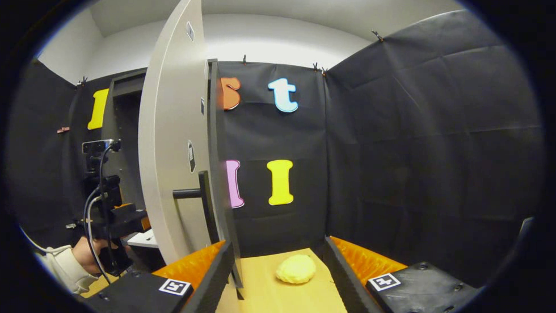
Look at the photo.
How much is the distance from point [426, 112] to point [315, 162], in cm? 74.2 centimetres
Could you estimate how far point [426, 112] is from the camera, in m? 0.495 metres
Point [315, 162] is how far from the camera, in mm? 1122 millimetres
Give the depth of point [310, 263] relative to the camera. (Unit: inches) 23.8 inches
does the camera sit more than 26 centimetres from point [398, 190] Yes
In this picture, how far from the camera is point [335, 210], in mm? 1032 millimetres
